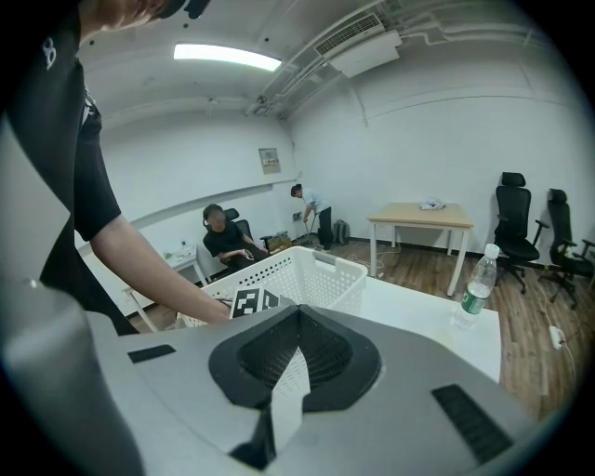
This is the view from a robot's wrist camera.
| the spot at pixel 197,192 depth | 2.054 m |
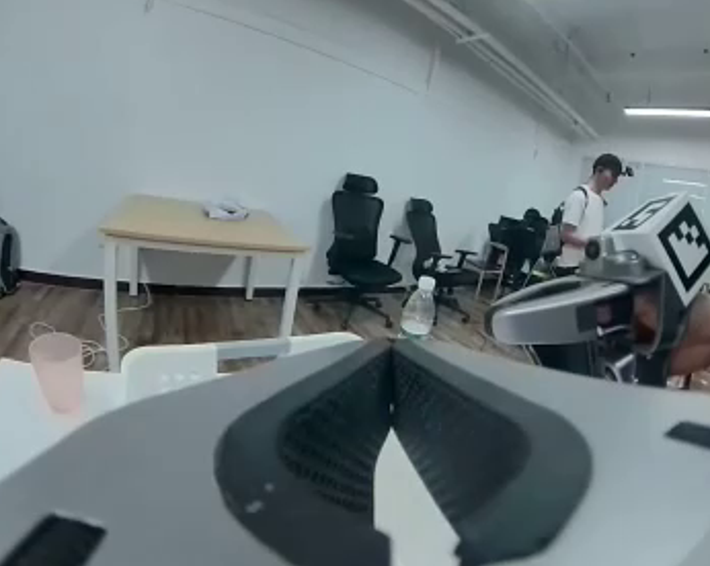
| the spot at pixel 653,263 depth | 0.177 m |
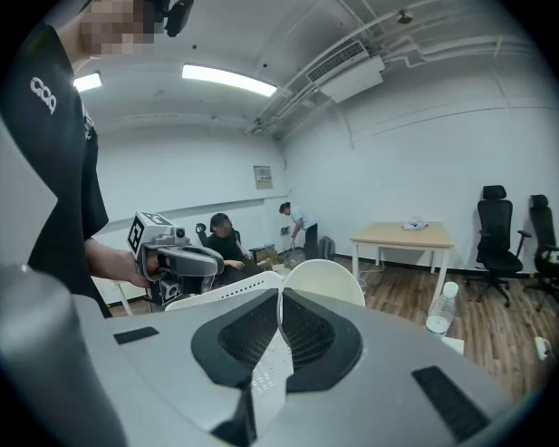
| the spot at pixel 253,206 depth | 3.022 m |
